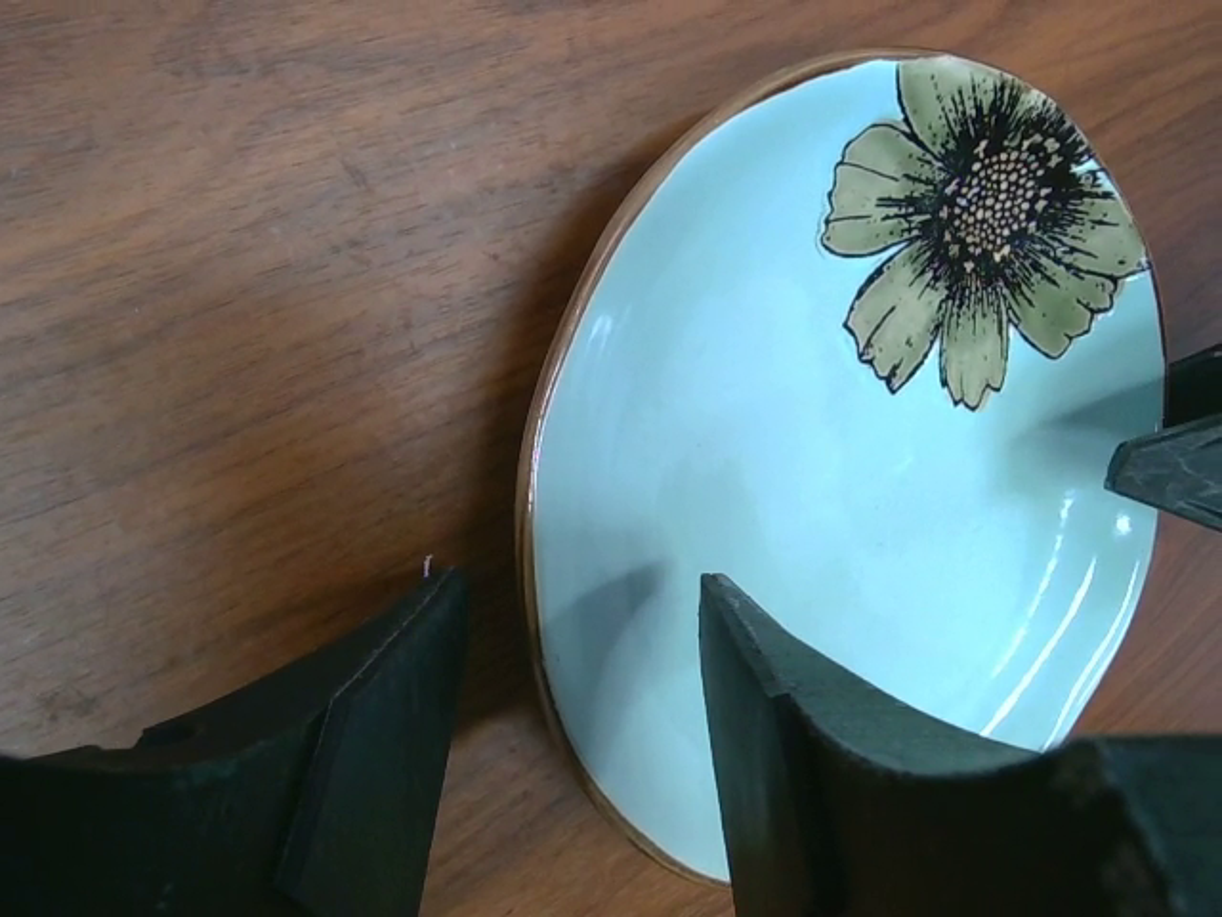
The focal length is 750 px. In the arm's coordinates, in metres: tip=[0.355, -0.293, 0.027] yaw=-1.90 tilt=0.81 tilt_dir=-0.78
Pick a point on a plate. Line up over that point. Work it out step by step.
Plate: at (854, 362)
Spot straight below the gripper: (582, 587)
Offset right in the picture ≈ 0.071 m
Offset up in the picture ≈ 0.044 m
Picture right, in the arm's axes = (cos(yaw), sin(yaw)) = (cos(-1.90), sin(-1.90)) = (-0.323, -0.946)
Picture up, in the arm's axes = (-sin(yaw), cos(yaw)) = (0.946, -0.323)
Move = offset right * picture right + offset up * picture up = 0.071 * (-0.323, -0.946) + 0.044 * (0.946, -0.323) = (0.019, -0.081) m
Target = tip + move = (0.355, -0.293) + (0.019, -0.081) = (0.374, -0.374) m
Length of the move = sqrt(0.019^2 + (-0.081)^2) = 0.083 m
Already lined up (within 0.02 m)? 0.083 >= 0.02, so no
